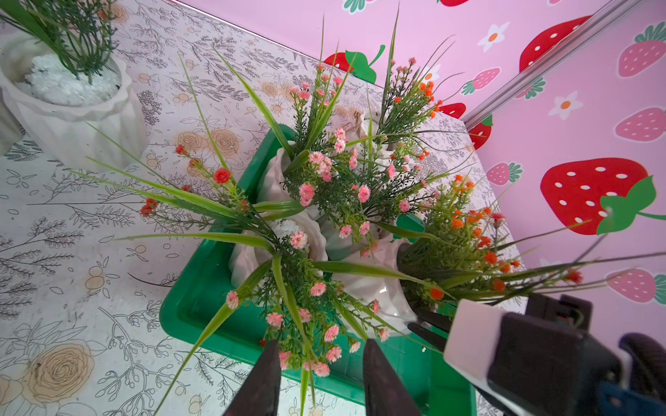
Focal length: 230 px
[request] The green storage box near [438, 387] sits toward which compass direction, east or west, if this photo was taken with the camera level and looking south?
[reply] West.
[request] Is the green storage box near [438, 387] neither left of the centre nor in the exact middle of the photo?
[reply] Yes.
